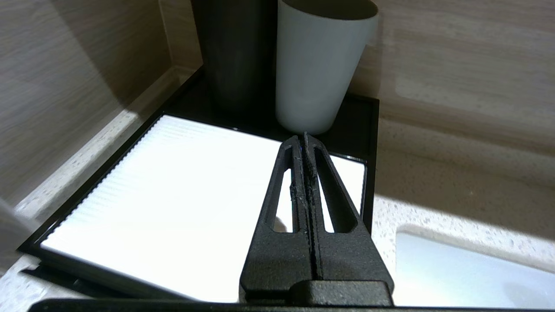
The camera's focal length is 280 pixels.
In this image, the depth of the point at x=509, y=143 is roughly 31.5 cm.
The distance from the camera to the point at x=511, y=171 minus the distance to the grey cup near x=318, y=65 comes out to 10.4 cm.
The z-distance from the camera to the dark cup near x=236, y=47 is 22.5 cm.
The point at x=121, y=148 appears at a camera distance of 23.6 cm.
Between the point at x=414, y=42 and the point at x=153, y=232, the more distant from the lens is the point at x=414, y=42.
The camera sees the point at x=517, y=285 at a depth of 27.9 cm.
The camera is separated from the point at x=541, y=43 by 24.8 cm.
